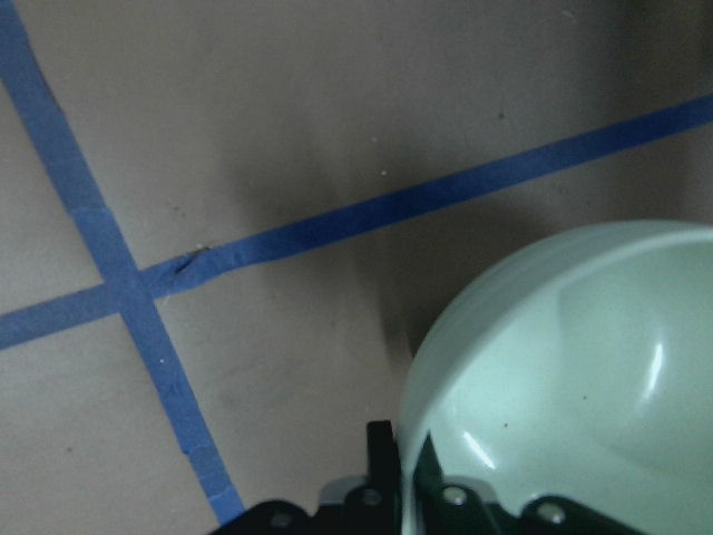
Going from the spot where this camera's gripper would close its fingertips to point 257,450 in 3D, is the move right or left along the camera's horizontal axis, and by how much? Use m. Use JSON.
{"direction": "left", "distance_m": 0.048}

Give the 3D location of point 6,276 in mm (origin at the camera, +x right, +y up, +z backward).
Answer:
(-97, -4, -140)

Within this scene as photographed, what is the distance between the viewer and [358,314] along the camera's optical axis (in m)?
0.17

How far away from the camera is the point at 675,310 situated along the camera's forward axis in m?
0.16

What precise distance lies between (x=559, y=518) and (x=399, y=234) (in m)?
0.09

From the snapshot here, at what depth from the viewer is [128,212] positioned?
0.466ft

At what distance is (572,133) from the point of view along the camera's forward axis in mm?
170

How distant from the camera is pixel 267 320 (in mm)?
165

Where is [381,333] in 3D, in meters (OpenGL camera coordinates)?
(0.006, -0.024, -0.178)

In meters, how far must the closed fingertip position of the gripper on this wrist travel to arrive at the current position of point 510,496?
0.06

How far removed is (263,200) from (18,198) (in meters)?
0.06

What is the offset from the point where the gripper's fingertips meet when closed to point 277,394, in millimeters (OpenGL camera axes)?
(-40, 16, -16)

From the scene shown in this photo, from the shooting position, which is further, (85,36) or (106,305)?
(106,305)

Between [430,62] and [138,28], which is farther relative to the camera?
[430,62]

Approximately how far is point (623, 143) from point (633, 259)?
1.80 inches

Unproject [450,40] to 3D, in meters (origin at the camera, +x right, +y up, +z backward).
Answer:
(0.025, 0.065, -0.149)

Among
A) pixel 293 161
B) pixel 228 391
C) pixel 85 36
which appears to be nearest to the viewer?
pixel 85 36

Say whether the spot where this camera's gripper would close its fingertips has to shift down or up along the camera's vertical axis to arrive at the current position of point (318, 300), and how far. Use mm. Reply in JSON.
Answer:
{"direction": "up", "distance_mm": 48}

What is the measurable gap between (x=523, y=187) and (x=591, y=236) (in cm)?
3.8

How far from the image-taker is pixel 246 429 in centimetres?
17.8

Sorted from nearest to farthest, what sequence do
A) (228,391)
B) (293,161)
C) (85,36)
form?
(85,36)
(293,161)
(228,391)

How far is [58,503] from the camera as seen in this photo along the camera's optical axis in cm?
16.9

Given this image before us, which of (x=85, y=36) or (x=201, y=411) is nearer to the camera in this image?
(x=85, y=36)

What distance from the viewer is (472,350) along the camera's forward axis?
0.12m

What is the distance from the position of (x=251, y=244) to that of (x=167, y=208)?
0.03 meters

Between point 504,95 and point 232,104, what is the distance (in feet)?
0.27

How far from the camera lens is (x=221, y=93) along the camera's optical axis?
0.14 m
